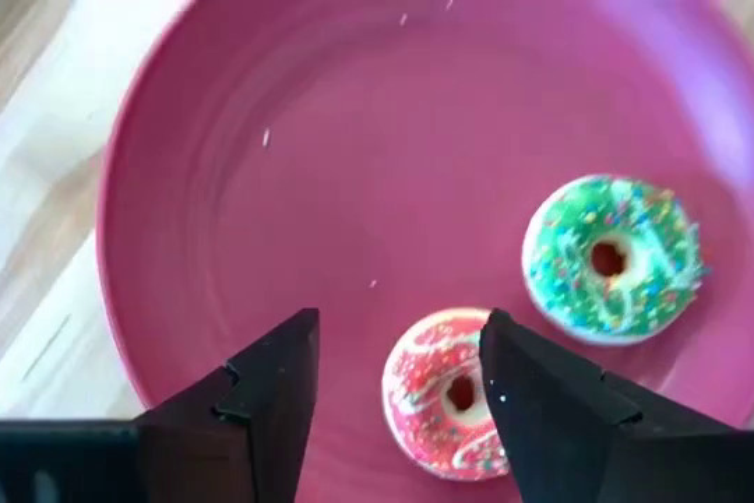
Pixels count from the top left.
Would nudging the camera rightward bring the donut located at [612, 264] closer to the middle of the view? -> Yes.
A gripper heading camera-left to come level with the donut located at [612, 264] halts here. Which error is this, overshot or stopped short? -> Overshot.
